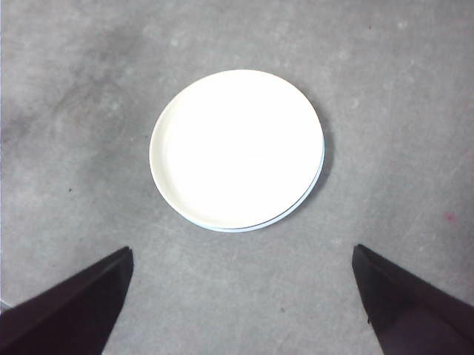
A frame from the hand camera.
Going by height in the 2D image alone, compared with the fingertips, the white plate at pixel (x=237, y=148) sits higher.
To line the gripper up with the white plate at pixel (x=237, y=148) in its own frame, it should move 7 mm to the left and 46 mm down.
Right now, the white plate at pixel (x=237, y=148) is 302 mm from the gripper tips.
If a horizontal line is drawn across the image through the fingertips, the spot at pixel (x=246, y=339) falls below it.
